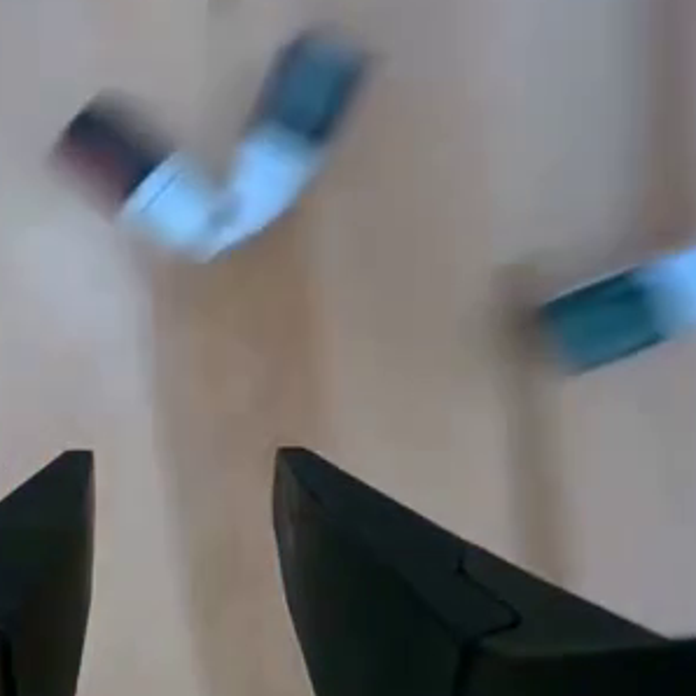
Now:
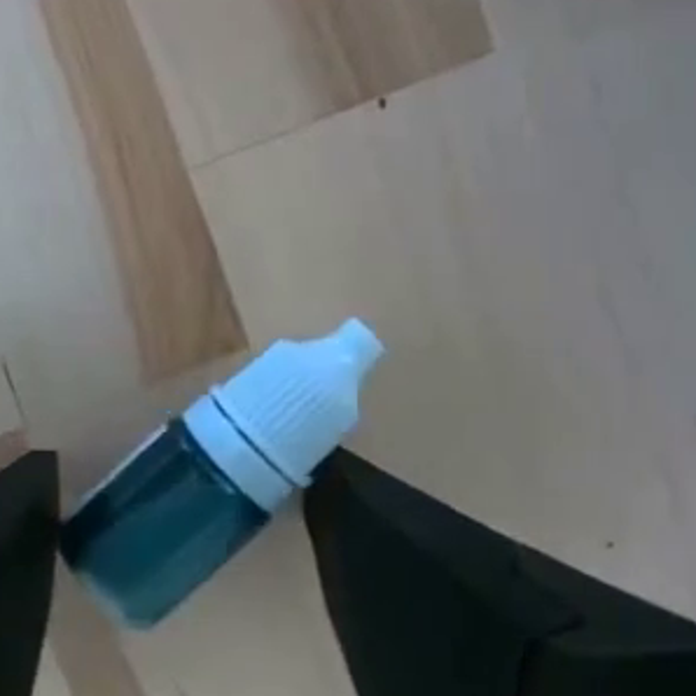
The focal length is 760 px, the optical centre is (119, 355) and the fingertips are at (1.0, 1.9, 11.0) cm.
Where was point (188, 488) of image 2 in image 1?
[632, 308]
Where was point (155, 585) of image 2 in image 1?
[589, 352]
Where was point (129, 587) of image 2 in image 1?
[574, 348]
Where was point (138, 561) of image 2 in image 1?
[593, 339]
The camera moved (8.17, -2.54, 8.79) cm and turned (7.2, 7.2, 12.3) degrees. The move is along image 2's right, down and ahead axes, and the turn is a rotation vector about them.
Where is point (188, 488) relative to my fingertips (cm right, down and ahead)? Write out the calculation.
Match in image 1: (632, 308)
Lens distortion: small
Corrected for the turn = (632, 308) rotated by (-7.2, -7.2, -12.3) degrees = (491, 313)
Disparity in x = 491 - 188 = 303 px
Pixels from centre = 491 - 119 = 372 px
Depth = (focal length * move right - pixels from centre * move ahead) / disparity = (760 * 8.17 - 372 * 8.79) / 303 = (6209.2 - 3269.88) / 303 = 2939.32 / 303 = 9.7 cm
Right of the camera = (x - centre x) * depth / focal length = (188 - 119) * 9.7 / 760 = 0.9 cm
Down from the camera = (y - centre y) * depth / focal length = (488 - 355) * 9.7 / 760 = 1.7 cm
From the fingertips = (right, down, depth) - fingertips = (0.9, 1.7, 9.7) - (1.0, 1.9, 11.0) = (-0.1, -0.2, -1.3) cm
If I closed now, would that point be between the fingertips? yes
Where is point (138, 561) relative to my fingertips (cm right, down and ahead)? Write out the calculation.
Match in image 1: (593, 339)
Lens distortion: small
Corrected for the turn = (593, 339) rotated by (-7.2, -7.2, -12.3) degrees = (466, 348)
Disparity in x = 466 - 138 = 328 px
Pixels from centre = 466 - 119 = 347 px
Depth = (focal length * move right - pixels from centre * move ahead) / disparity = (760 * 8.17 - 347 * 8.79) / 328 = (6209.2 - 3050.13) / 328 = 3159.07 / 328 = 9.6 cm
Right of the camera = (x - centre x) * depth / focal length = (138 - 119) * 9.6 / 760 = 0.2 cm
Down from the camera = (y - centre y) * depth / focal length = (561 - 355) * 9.6 / 760 = 2.6 cm
From the fingertips = (right, down, depth) - fingertips = (0.2, 2.6, 9.6) - (1.0, 1.9, 11.0) = (-0.8, 0.7, -1.4) cm
If I closed now, would that point be between the fingertips? yes
